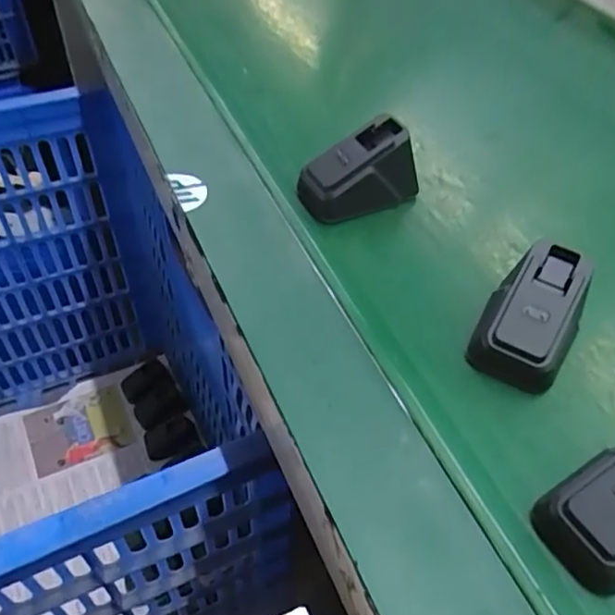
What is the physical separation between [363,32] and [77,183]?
0.57 metres

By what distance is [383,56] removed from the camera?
1.06 m

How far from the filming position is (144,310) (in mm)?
886

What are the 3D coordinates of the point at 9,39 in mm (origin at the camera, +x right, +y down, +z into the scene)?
(-573, -514, 1192)

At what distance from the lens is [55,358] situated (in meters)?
0.82

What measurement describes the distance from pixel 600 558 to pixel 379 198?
22.2 cm

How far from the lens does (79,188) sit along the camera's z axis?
67.8 centimetres

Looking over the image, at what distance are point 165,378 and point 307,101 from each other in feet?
2.02

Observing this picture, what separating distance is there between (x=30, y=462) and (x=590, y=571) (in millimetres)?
734

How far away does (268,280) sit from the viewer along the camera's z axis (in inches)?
12.26

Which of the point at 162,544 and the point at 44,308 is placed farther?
the point at 44,308

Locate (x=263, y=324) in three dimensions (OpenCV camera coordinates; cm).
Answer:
(-2.2, 0.8, 29.5)

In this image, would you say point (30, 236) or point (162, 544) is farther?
point (30, 236)

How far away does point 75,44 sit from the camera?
0.94 meters

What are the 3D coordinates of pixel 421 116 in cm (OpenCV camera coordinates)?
(21.6, -36.1, 117.0)

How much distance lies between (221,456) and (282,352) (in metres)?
0.09

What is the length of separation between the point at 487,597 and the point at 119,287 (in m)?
0.69

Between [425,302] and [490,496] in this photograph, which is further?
[425,302]

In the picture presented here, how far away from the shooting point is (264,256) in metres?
0.32

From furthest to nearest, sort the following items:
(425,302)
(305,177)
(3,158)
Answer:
(3,158) > (305,177) > (425,302)

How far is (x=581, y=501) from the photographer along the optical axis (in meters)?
0.22

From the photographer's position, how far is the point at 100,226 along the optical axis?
28.52 inches

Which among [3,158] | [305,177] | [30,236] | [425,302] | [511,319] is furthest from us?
[30,236]
